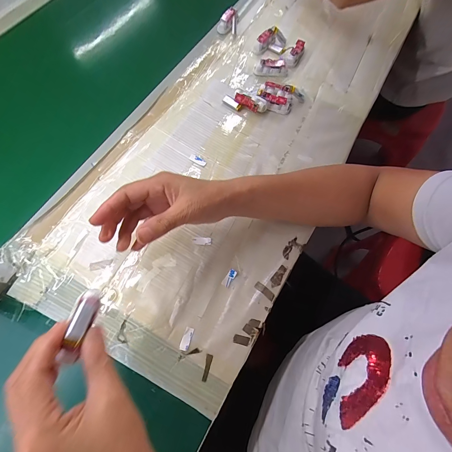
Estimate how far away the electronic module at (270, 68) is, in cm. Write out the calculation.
Edge pixels: (254, 68), (287, 69)
Physical size ~ 6.0 cm
Size in pixels = sqrt((287 - 254)**2 + (69 - 68)**2) = 33 px
Focal length ~ 280 px
Distance from the camera = focal length * physical size / size in pixels = 280 * 6.0 / 33 = 50.9 cm
